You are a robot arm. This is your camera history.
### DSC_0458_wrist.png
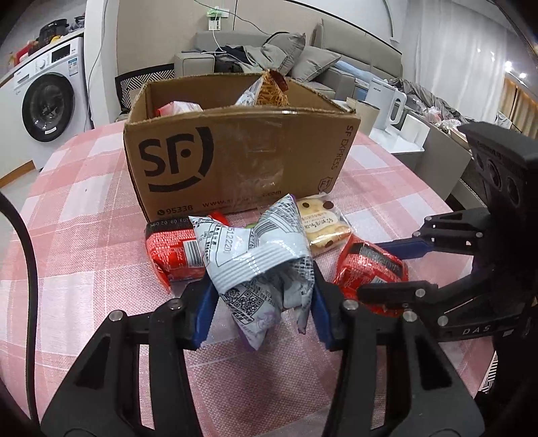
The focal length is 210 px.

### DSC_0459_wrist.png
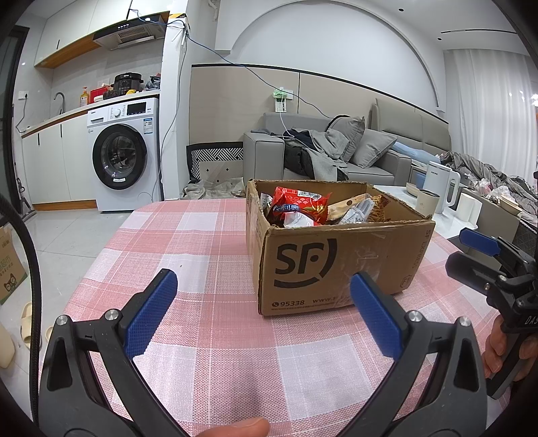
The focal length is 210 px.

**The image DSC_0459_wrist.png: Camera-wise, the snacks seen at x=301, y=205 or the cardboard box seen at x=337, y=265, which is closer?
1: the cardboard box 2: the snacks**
1

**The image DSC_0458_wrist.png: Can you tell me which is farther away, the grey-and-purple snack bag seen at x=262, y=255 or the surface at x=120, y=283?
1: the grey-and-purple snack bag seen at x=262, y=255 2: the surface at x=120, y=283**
2

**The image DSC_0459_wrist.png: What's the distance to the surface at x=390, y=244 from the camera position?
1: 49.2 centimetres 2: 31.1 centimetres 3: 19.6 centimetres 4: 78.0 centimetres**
3

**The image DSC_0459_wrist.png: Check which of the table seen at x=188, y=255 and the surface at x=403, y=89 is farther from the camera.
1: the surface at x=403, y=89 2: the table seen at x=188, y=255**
1

